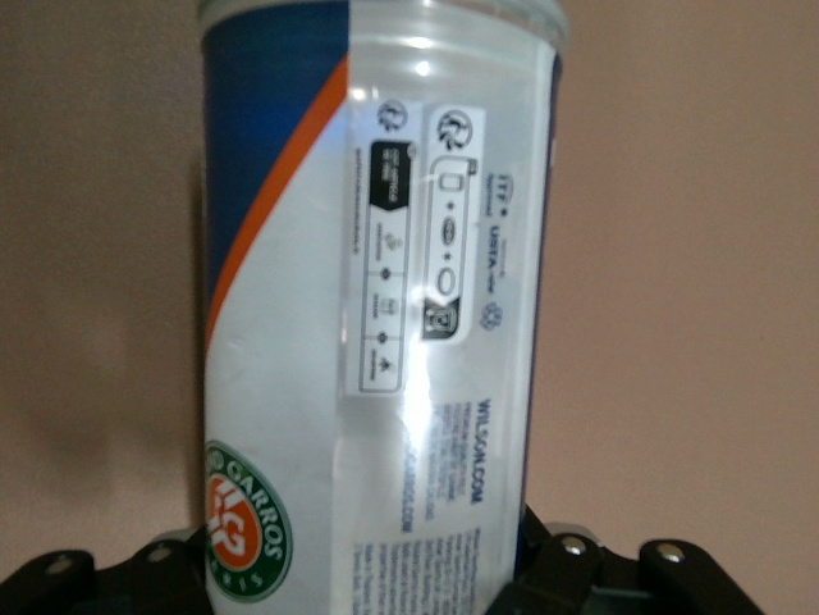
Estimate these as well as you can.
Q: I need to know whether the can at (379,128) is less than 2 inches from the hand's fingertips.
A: no
